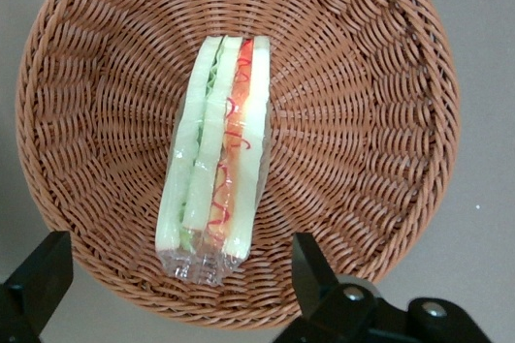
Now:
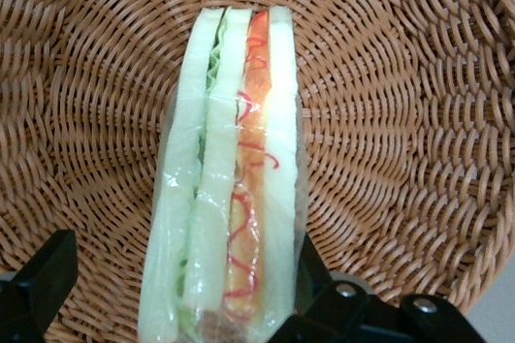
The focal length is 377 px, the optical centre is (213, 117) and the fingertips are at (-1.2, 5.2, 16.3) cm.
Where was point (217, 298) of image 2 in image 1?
[203, 223]
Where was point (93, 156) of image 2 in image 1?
[126, 142]
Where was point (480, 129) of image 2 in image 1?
[411, 128]
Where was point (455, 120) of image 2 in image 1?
[396, 122]
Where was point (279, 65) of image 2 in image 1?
[257, 80]
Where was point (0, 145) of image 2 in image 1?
[61, 132]
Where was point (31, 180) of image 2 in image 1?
[81, 158]
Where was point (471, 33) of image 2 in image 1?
[403, 57]
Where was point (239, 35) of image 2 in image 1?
[231, 57]
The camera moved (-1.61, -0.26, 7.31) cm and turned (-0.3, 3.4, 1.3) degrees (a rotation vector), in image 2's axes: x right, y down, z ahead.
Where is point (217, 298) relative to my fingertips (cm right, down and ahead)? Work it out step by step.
Same point in image 1: (203, 223)
Lens distortion: small
With the camera's turn undone = (203, 223) rotated by (0.3, -3.4, -1.3) degrees = (183, 222)
Shift in y = 222 − 298 = -76 px
Pixels from centre = 222 − 117 = 105 px
Depth = (focal length × move down − pixels from centre × move ahead) ÷ shift = (377 × (-0.26) − 105 × 7.31) ÷ (-76) = (-98.02 − 767.55) ÷ (-76) = -865.57 ÷ (-76) = 11.4 cm
Right of the camera = (x − centre x) × depth ÷ focal length = (217 − 213) × 11.4 ÷ 377 = 0.1 cm
Down from the camera = (y − centre y) × depth ÷ focal length = (298 − 117) × 11.4 ÷ 377 = 5.5 cm
From the fingertips = (right, down, depth) − fingertips = (0.1, 5.5, 11.4) − (-1.2, 5.2, 16.3) = (1.3, 0.3, -4.9) cm
Between the fingers? maybe
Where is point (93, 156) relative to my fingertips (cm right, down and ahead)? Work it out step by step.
Same point in image 1: (126, 142)
Lens distortion: small
With the camera's turn undone = (126, 142) rotated by (0.3, -3.4, -1.3) degrees = (103, 143)
Shift in y = 143 − 156 = -13 px
Pixels from centre = 143 − 117 = 26 px
Depth = (focal length × move down − pixels from centre × move ahead) ÷ shift = (377 × (-0.26) − 26 × 7.31) ÷ (-13) = (-98.02 − 190.06) ÷ (-13) = -288.08 ÷ (-13) = 22.2 cm
Right of the camera = (x − centre x) × depth ÷ focal length = (93 − 213) × 22.2 ÷ 377 = -7.1 cm
Down from the camera = (y − centre y) × depth ÷ focal length = (156 − 117) × 22.2 ÷ 377 = 2.3 cm
From the fingertips = (right, down, depth) − fingertips = (-7.1, 2.3, 22.2) − (-1.2, 5.2, 16.3) = (-5.9, -2.9, 5.9) cm
Between the fingers? no
